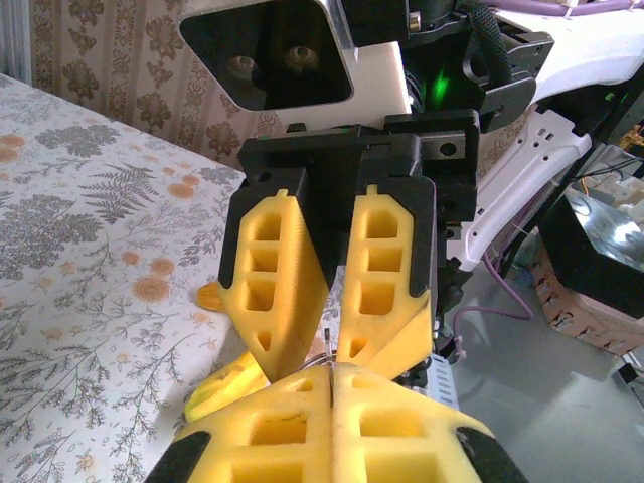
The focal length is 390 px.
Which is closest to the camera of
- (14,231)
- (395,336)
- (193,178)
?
(395,336)

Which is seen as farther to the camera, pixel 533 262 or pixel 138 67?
pixel 533 262

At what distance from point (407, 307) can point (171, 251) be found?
0.466 m

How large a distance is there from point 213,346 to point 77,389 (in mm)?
131

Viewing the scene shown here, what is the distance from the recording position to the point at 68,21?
2.238 ft

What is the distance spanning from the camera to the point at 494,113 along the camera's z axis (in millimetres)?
229

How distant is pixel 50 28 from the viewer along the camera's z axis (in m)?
0.692

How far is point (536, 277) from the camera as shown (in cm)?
81.6

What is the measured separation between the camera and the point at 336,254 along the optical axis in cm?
18.4

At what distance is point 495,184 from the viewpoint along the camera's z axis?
1.451 feet

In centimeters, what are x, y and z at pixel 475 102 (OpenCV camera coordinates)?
(8.4, -7.8, 21.7)

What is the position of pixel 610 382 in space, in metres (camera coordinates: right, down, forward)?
(0.497, 0.246, 0.676)

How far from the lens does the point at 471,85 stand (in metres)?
0.215

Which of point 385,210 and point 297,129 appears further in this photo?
point 297,129

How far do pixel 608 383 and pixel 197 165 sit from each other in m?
0.815

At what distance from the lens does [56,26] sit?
2.260 ft

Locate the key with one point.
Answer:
[329, 350]

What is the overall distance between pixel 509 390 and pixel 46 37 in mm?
977
